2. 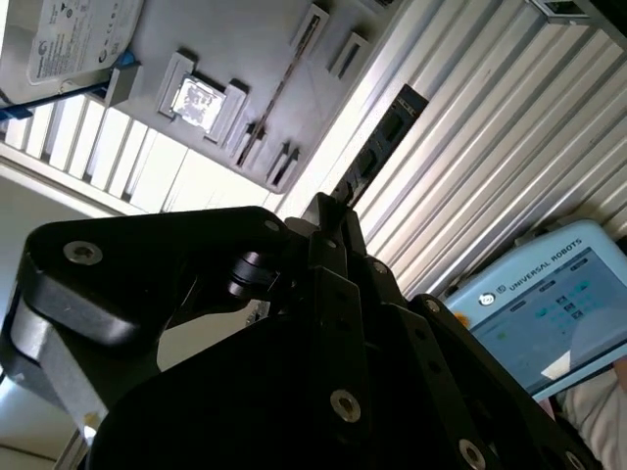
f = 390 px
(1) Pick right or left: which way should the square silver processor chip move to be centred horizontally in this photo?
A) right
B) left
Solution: A)
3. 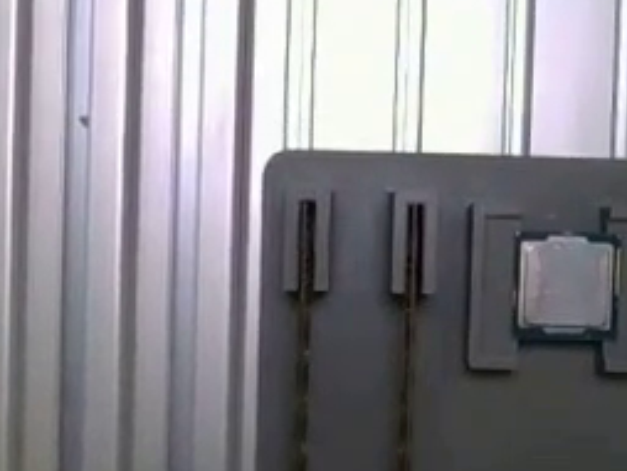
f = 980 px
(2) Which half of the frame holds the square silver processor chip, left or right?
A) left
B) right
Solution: B)
